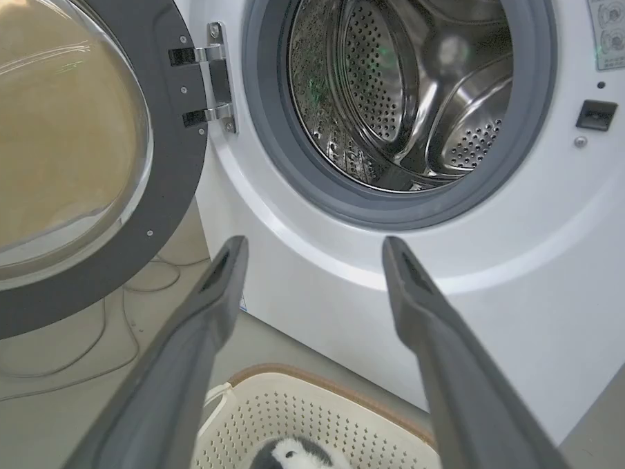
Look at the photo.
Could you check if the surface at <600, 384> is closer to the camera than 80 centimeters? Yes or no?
yes
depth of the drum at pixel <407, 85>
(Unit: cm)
68.1
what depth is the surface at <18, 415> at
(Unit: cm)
56.3
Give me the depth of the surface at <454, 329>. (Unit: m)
0.076
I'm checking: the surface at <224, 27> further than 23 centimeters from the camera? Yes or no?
yes
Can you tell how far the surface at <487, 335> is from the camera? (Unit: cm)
38.8
